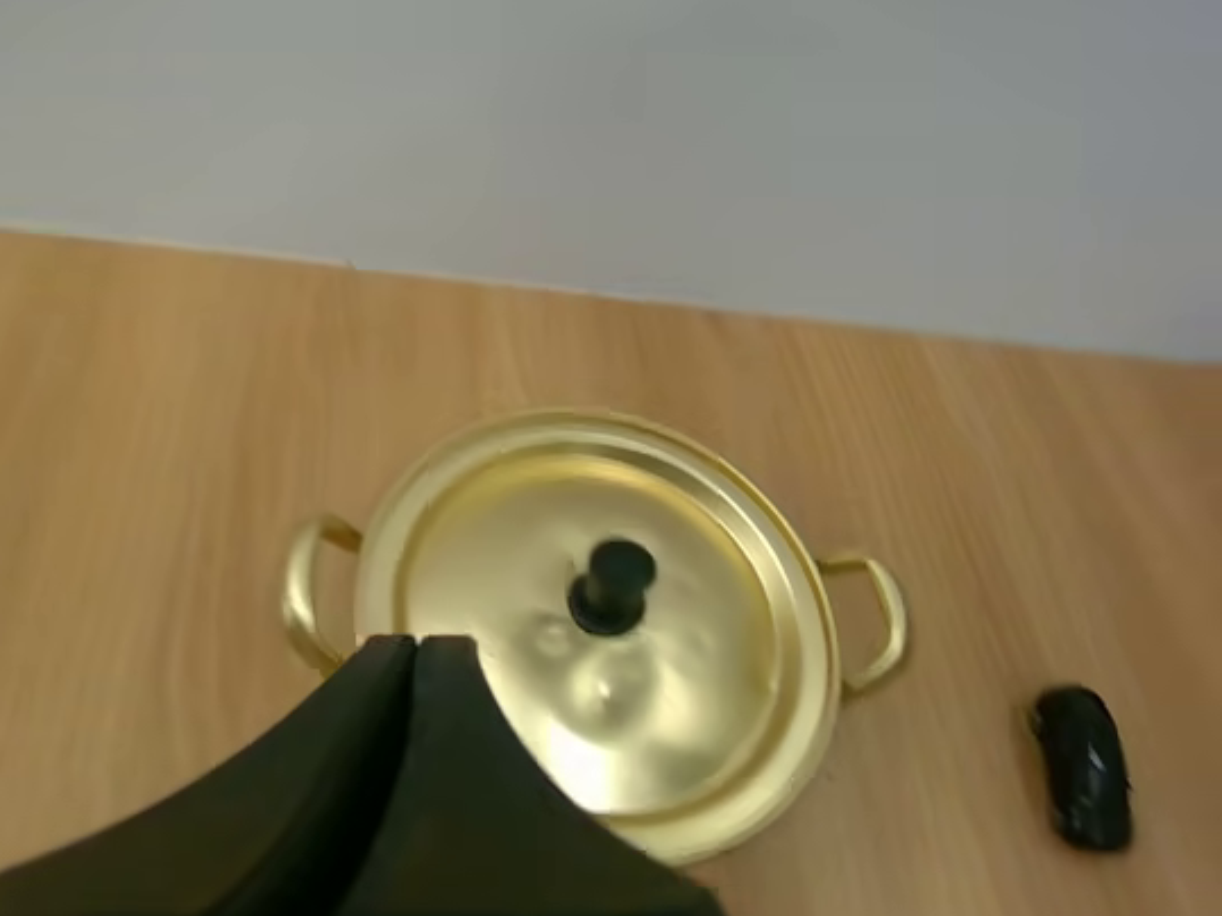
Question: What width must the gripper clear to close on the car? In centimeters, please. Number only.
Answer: 3.3

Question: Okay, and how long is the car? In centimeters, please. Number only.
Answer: 6.6

